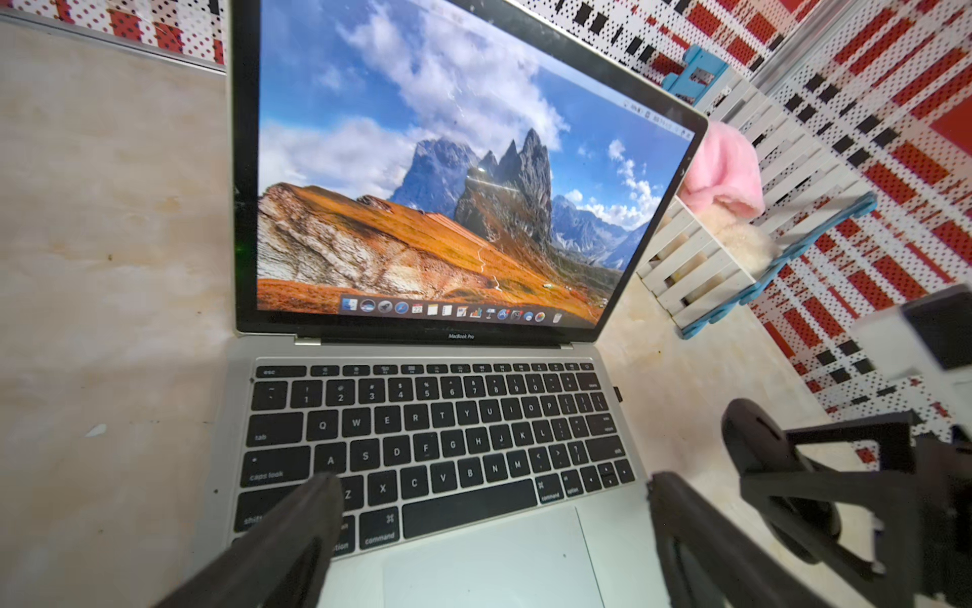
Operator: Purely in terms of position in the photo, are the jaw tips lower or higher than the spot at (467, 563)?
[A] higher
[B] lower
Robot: A
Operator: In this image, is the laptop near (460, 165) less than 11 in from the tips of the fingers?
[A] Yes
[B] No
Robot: A
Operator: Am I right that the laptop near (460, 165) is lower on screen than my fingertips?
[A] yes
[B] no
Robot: B
